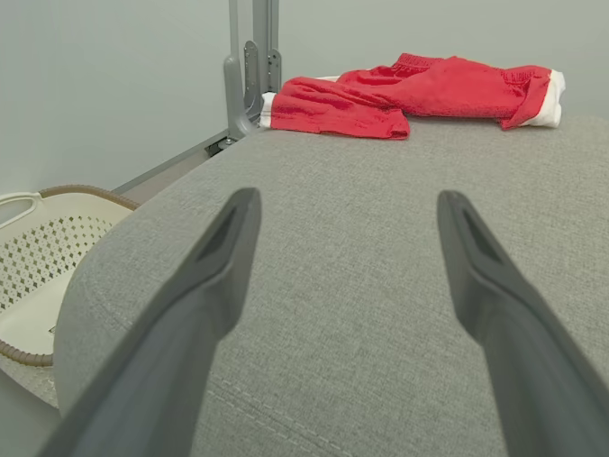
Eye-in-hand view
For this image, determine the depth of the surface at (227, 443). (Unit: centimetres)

23.7 centimetres

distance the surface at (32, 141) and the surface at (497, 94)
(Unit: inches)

24.3 inches

